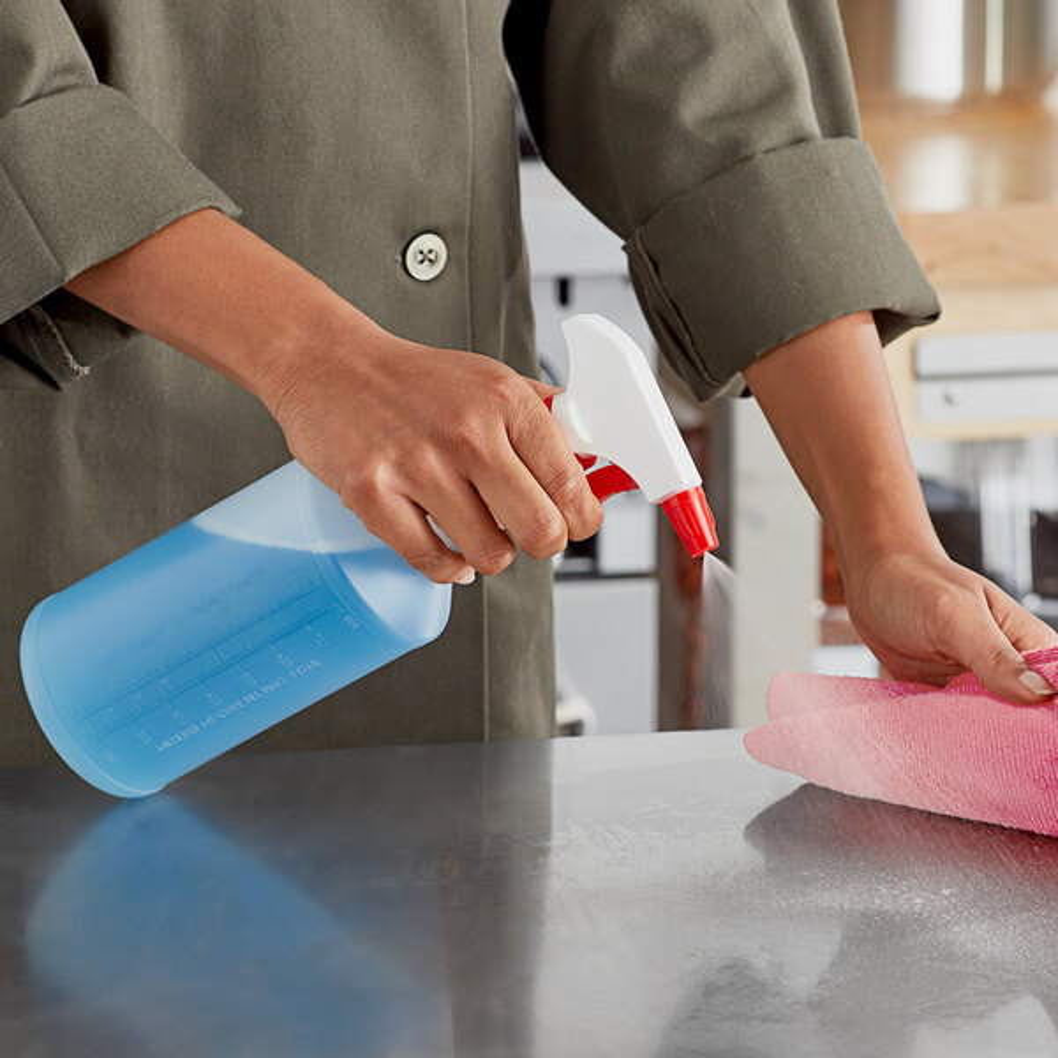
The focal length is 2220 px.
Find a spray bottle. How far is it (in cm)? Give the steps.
Position in the image: (297, 596)
Opposite edges: (37, 718), (667, 411)
Apparent size = √((667 - 37)² + (718 - 411)²) = 701 px
True size ≈ 27.4 cm
Depth = focal length × true size / apparent size = 2220 × 27.4 / 701 = 86.8 cm
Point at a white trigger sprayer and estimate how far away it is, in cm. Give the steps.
Position in the image: (628, 429)
Opposite edges: (566, 320), (702, 554)
Apparent size = √((702 - 566)² + (554 - 320)²) = 271 px
True size ≈ 10.2 cm
Depth = focal length × true size / apparent size = 2220 × 10.2 / 271 = 83.6 cm
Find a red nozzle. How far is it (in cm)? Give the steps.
Position in the image: (692, 521)
Opposite edges: (679, 492), (706, 551)
Apparent size = √((706 - 679)² + (551 - 492)²) = 65 px
True size ≈ 2.4 cm
Depth = focal length × true size / apparent size = 2220 × 2.4 / 65 = 82.0 cm
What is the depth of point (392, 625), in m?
0.852
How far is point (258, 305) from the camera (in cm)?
87.0
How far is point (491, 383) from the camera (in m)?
0.823
